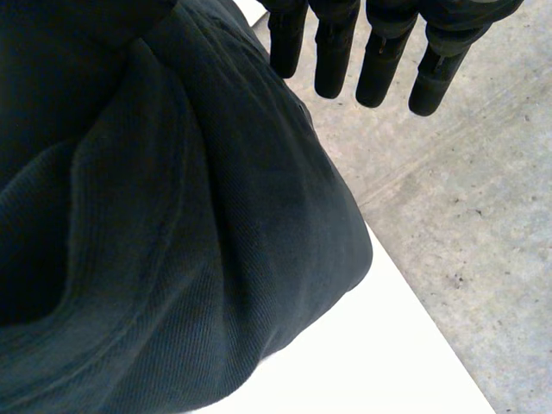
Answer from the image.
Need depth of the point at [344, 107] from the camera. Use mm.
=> 733 mm
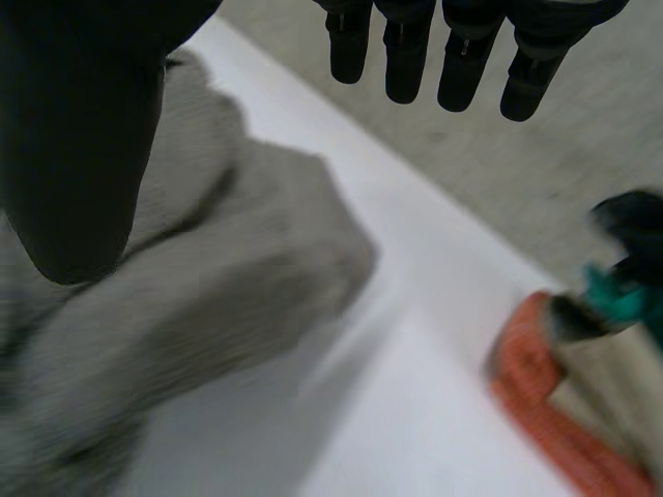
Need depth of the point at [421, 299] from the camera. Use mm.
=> 375 mm
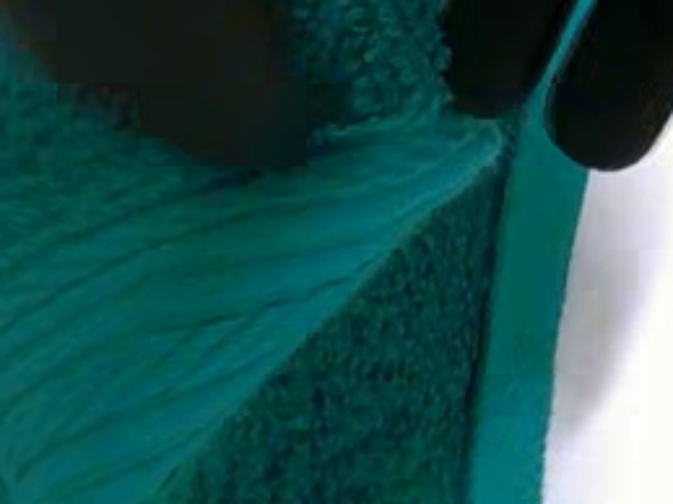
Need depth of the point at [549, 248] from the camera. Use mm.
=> 185 mm
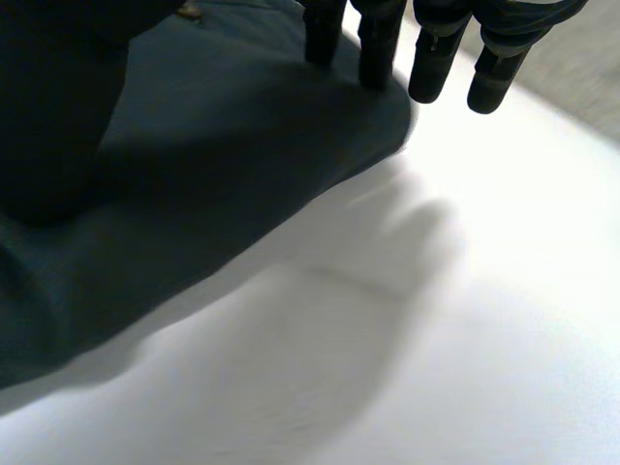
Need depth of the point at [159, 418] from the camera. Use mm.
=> 96 mm
